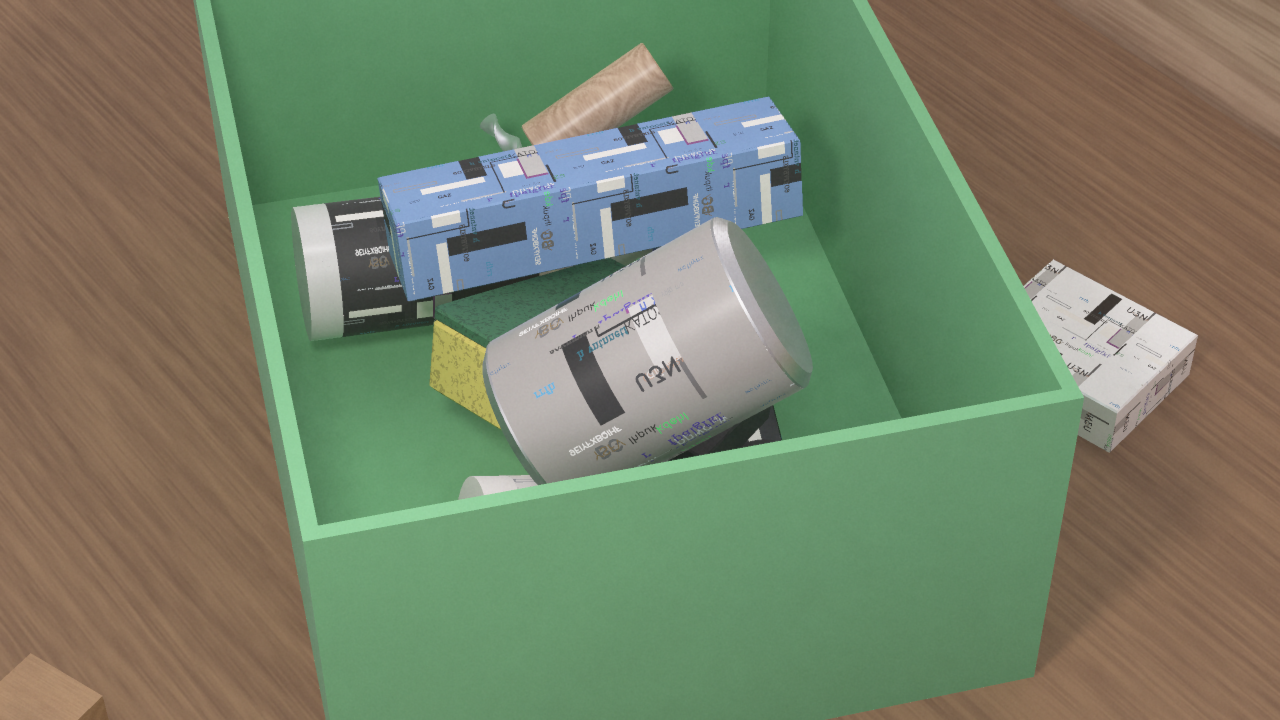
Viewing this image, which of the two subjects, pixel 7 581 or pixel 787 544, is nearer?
pixel 787 544

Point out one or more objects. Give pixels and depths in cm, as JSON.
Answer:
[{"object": "cylinder", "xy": [602, 99], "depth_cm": 111.4}, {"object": "can", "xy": [648, 359], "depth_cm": 88.3}]

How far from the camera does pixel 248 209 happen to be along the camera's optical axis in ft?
3.237

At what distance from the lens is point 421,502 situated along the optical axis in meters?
1.094

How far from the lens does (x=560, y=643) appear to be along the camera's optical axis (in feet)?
3.048

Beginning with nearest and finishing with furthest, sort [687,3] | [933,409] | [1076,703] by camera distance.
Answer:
1. [1076,703]
2. [933,409]
3. [687,3]

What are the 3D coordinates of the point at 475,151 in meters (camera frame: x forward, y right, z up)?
(1.259, -0.087, 0.111)

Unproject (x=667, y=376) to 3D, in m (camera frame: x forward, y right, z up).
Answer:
(0.883, 0.010, -0.006)

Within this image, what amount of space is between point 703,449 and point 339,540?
0.538 ft

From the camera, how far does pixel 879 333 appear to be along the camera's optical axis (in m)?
1.145

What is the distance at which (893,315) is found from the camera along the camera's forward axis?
1116 millimetres

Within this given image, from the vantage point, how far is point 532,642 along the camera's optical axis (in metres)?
0.924

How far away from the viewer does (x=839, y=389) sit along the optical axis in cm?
114.7

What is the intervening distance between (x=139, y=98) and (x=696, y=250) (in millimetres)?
533

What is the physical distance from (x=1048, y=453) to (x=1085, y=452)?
204 millimetres

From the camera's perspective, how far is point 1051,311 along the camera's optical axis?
115.0 cm

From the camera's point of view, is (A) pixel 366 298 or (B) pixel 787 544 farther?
(A) pixel 366 298

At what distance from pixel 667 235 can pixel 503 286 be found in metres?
0.078
